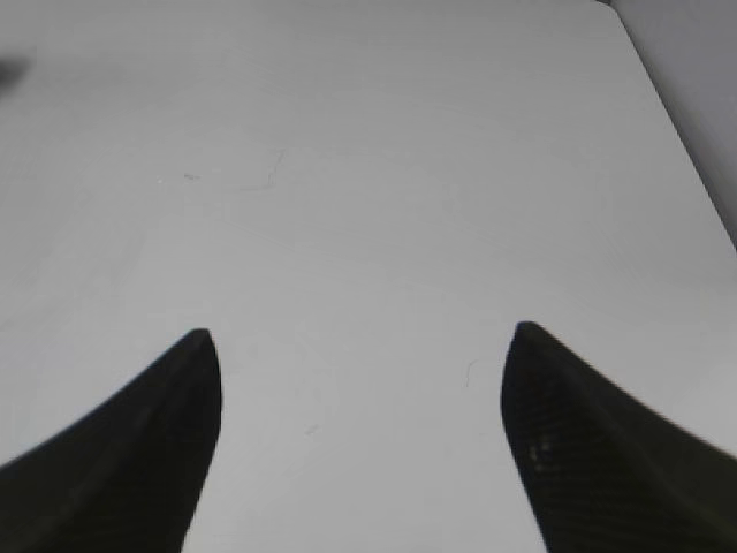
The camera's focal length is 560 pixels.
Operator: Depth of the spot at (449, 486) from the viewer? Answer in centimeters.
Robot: ~30.3 cm
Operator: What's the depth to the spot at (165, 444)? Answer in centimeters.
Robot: ~8.9 cm
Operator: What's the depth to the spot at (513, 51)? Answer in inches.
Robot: ~21.4 in
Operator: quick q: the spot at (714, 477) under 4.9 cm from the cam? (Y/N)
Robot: N
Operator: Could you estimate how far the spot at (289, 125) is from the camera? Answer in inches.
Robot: ~18.7 in
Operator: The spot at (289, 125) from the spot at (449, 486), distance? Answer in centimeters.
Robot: ~30.9 cm
